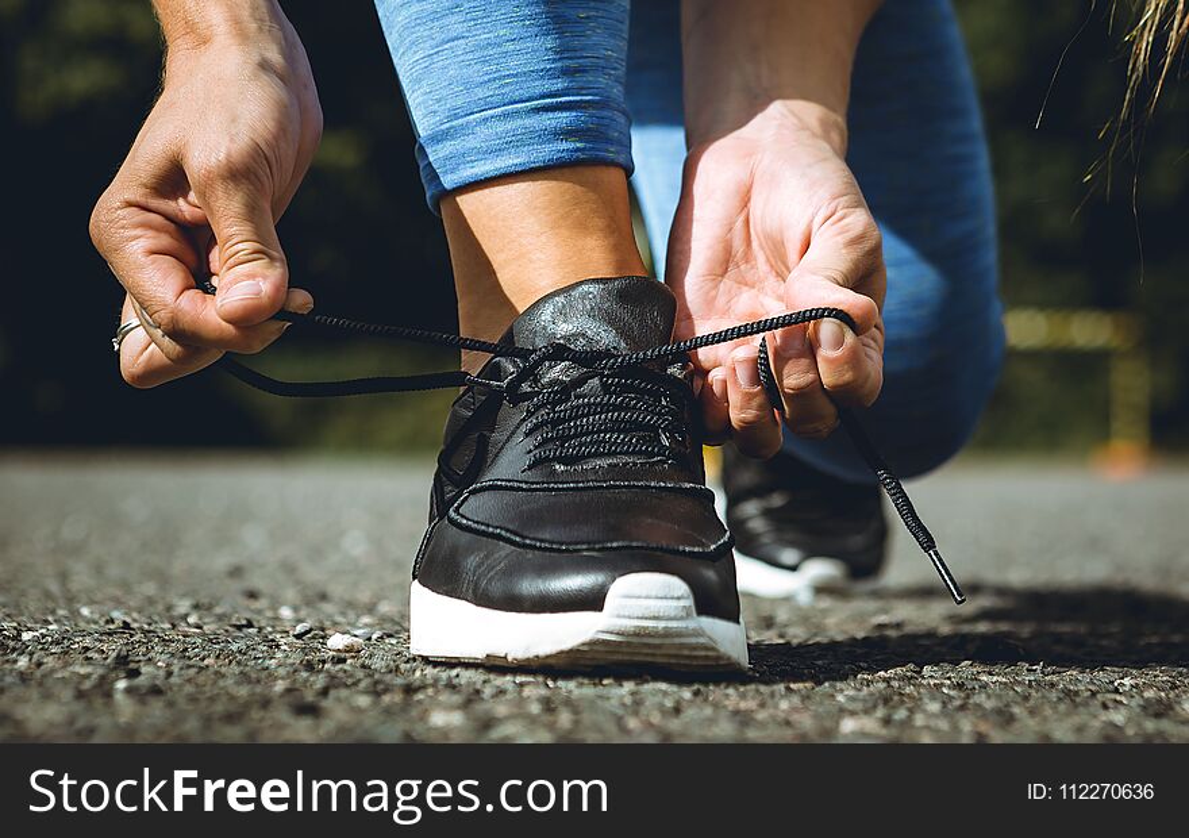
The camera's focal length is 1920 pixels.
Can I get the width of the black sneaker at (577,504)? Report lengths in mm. around 90 millimeters
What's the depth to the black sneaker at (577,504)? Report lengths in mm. around 592 millimeters
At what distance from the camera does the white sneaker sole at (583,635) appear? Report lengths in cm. around 56.5 centimeters
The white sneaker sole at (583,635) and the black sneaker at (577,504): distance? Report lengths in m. around 0.046 meters
